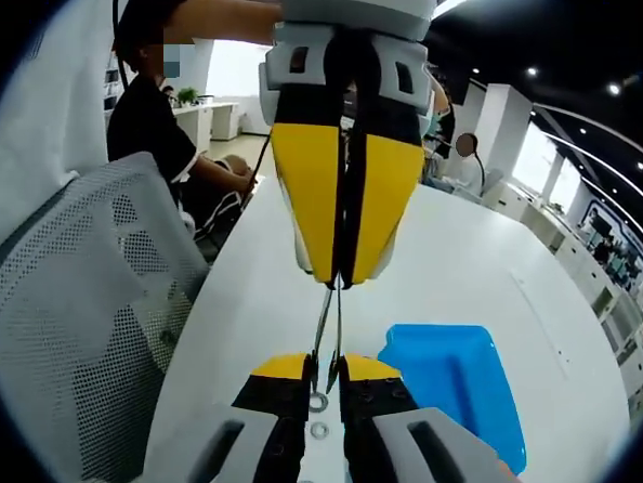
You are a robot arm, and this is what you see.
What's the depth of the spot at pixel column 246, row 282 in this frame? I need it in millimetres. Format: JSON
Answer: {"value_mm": 249}
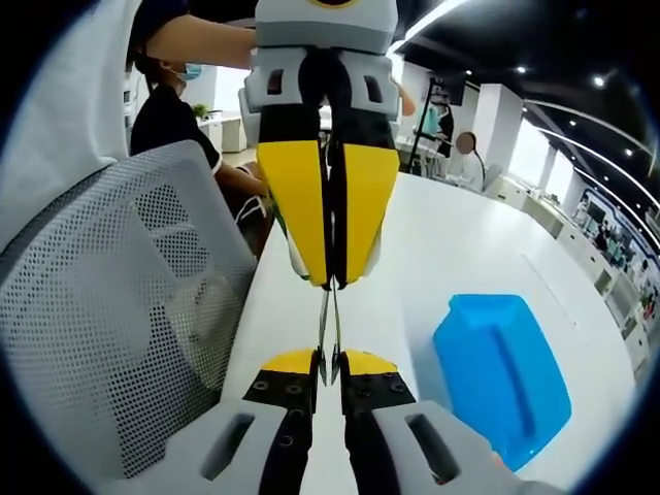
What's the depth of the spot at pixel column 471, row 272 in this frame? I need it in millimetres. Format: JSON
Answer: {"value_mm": 295}
